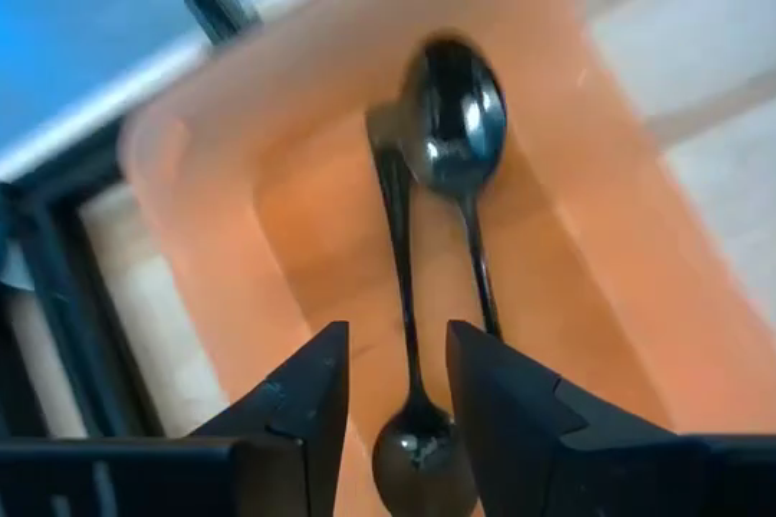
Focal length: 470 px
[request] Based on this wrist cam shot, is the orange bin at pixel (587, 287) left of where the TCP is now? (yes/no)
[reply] No
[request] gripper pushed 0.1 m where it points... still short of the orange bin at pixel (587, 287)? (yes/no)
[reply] No
